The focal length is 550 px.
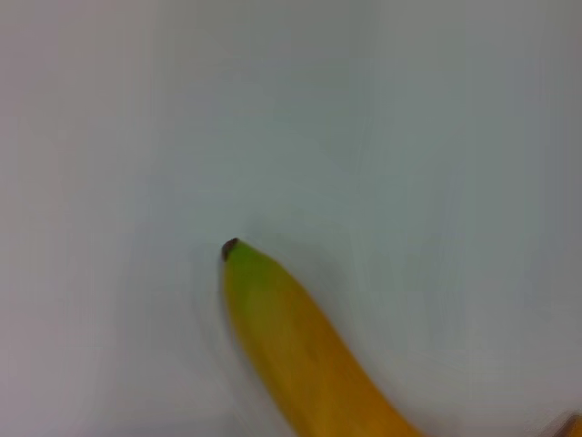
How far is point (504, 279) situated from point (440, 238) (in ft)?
0.119

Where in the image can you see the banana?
(300, 346)

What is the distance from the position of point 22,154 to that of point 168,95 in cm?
7.0

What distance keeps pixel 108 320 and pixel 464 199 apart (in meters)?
0.175

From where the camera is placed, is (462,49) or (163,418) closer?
(163,418)

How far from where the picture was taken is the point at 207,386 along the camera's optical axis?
9.41 inches

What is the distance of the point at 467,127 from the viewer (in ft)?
0.919

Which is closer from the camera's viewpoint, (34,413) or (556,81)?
(34,413)

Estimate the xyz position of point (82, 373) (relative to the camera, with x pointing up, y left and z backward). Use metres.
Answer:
(-0.064, 0.084, -0.233)

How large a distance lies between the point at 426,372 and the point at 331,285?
0.058 meters

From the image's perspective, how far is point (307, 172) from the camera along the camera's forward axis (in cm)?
26.3

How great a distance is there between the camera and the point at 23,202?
0.799ft

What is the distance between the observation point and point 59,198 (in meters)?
0.246

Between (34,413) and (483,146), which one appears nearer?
(34,413)

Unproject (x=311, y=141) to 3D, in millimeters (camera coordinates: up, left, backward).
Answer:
(38, -13, -267)

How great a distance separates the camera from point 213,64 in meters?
0.268

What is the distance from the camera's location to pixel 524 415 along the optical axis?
255 millimetres

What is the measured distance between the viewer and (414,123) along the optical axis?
277 mm
